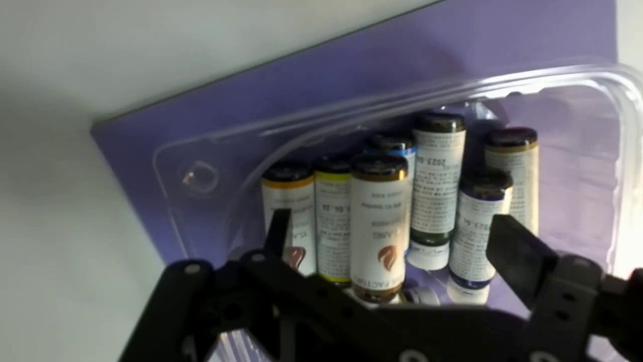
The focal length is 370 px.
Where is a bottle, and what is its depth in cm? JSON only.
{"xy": [380, 185], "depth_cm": 15.1}
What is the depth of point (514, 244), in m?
0.14
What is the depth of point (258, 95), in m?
0.17
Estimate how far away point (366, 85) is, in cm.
18.0
